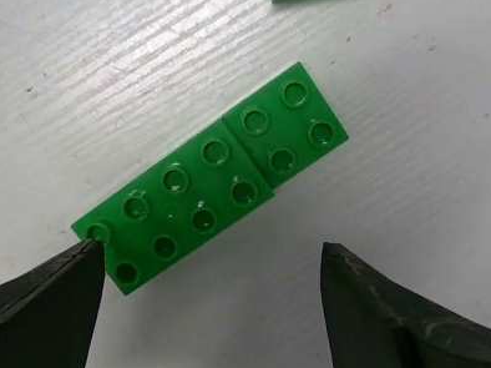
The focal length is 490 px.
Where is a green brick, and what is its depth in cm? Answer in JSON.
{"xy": [288, 127], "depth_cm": 16.4}
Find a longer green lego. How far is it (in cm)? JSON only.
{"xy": [224, 174], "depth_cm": 16.0}
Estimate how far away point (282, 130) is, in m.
0.164
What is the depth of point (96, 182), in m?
0.181
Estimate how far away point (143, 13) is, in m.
0.169
